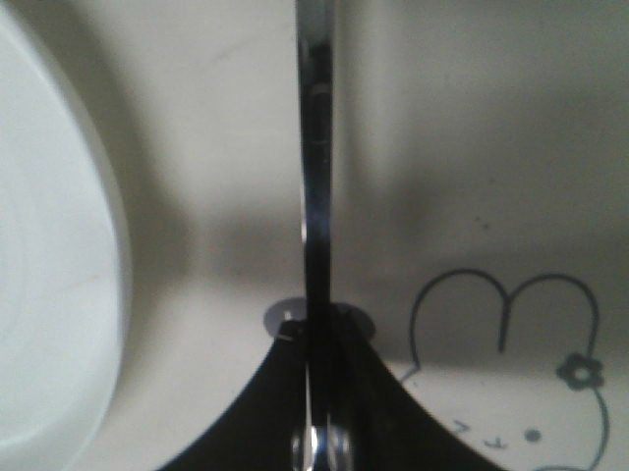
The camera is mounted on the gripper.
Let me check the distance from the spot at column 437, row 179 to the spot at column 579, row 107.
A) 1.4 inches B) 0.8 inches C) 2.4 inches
A

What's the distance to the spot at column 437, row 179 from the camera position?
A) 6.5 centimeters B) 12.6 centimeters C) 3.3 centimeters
B

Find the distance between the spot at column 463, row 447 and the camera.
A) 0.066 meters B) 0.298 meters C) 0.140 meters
A

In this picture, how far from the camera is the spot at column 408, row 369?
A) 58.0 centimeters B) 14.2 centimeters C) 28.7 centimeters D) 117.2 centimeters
B

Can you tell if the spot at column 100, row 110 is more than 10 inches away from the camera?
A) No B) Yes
A

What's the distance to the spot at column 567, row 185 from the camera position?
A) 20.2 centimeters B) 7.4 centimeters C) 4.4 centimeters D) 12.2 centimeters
D

